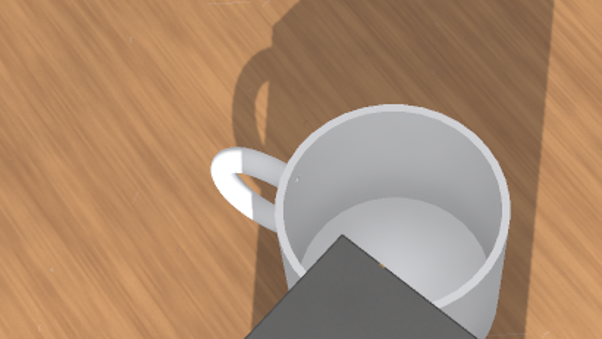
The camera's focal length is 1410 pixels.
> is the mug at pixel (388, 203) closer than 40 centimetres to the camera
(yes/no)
no
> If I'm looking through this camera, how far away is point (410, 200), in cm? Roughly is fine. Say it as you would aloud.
sixty centimetres
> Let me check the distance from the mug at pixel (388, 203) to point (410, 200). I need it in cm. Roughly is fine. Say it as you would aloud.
one centimetre
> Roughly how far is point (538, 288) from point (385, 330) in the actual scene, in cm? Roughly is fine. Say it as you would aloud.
twenty-two centimetres
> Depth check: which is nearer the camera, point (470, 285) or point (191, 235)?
point (470, 285)
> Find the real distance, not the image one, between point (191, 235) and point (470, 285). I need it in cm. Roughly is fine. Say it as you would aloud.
fifteen centimetres
